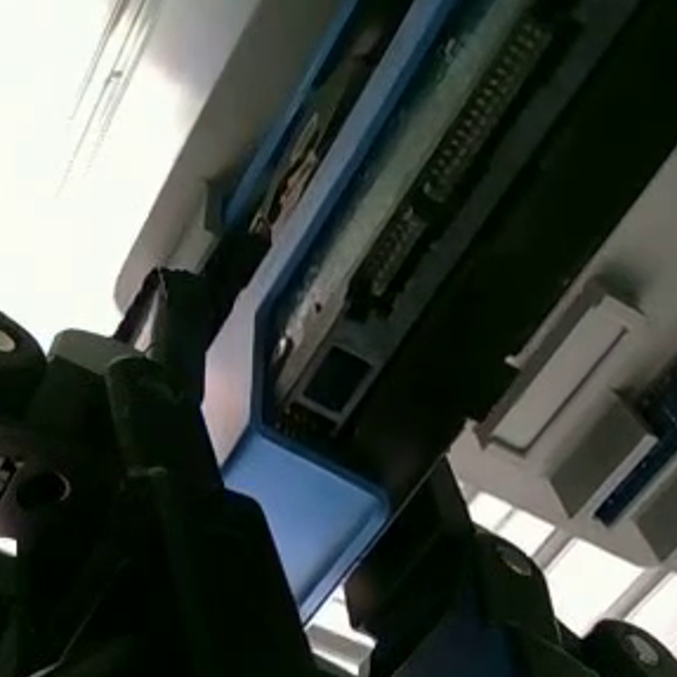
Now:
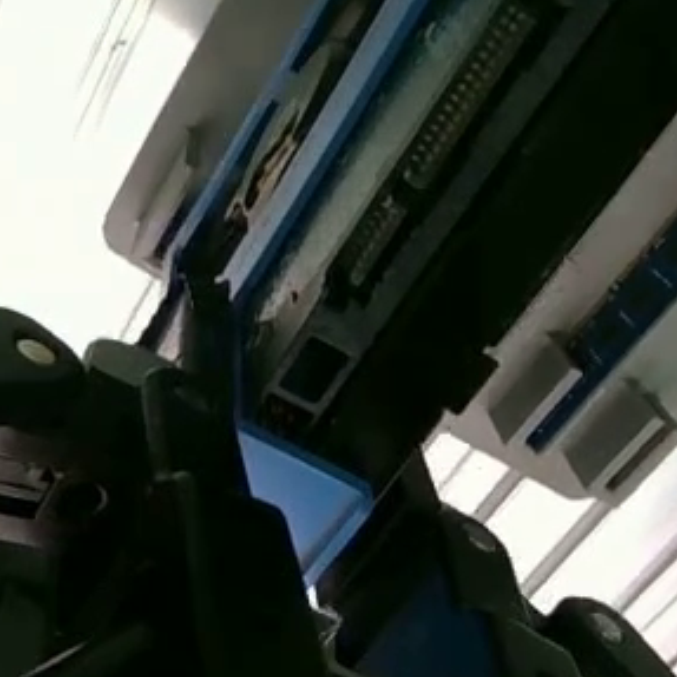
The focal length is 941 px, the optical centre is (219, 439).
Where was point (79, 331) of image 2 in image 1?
hidden
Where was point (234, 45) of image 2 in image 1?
[250, 74]
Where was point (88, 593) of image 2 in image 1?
on the gripper
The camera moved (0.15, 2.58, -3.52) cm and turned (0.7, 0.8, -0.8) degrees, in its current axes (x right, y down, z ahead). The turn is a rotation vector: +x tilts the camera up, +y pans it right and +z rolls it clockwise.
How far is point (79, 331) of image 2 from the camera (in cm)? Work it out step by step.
Match in image 1: hidden, so can't triangulate
Depth by eye: about 32.7 cm
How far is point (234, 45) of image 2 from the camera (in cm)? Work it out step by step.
Match in image 1: (250, 74)
Lens distortion: small
Without the rotation = (250, 74) rotated by (-0.7, -0.8, 0.8) degrees = (242, 88)
Shift in y = 88 - 45 = 43 px
Pixels from centre = 88 - 439 = -351 px
Depth = (focal length * move down - pixels from centre * move ahead) / shift = (941 * 2.58 - (-351) * (-3.52)) / 43 = (2427.78 - 1235.52) / 43 = 1192.26 / 43 = 27.7 cm
